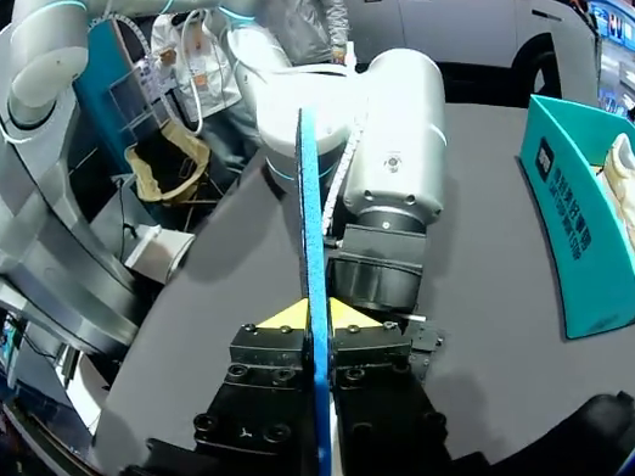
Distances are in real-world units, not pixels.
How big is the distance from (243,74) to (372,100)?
23.1 centimetres

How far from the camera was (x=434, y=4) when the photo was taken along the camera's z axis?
4.165ft

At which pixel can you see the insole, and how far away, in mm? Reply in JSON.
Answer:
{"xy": [310, 207], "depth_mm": 105}

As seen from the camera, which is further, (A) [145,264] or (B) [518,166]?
(A) [145,264]

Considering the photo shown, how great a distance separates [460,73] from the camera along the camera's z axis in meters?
1.702

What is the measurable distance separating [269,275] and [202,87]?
44.89 inches

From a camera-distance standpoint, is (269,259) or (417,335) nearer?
(417,335)

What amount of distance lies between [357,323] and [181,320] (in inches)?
14.04

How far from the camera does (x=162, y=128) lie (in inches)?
66.08

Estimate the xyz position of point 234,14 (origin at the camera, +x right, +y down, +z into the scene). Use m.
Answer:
(-0.164, -0.419, 0.334)

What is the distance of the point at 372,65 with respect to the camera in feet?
0.795

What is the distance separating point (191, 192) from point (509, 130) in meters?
1.891

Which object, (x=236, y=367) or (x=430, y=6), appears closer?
(x=236, y=367)

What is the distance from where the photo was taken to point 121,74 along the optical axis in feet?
4.156

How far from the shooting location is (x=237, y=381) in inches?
2.88

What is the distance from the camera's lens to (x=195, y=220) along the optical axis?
181.1 cm

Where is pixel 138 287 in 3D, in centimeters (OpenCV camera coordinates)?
(-59.2, 18.4, 69.8)

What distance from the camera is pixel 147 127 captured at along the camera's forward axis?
1643mm
